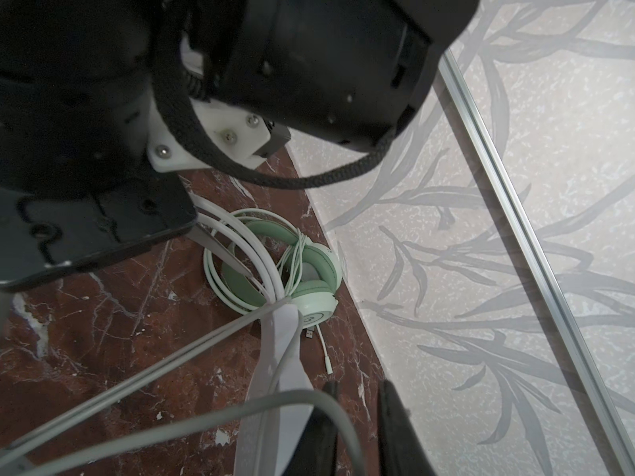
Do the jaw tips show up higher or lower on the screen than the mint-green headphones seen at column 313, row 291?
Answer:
lower
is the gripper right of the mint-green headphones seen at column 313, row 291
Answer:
yes
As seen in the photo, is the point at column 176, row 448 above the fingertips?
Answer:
no
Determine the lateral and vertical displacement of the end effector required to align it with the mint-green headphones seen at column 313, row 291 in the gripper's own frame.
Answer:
5.9 cm left; 16.0 cm down
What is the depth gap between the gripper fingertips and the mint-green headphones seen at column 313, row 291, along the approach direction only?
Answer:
26.8 cm
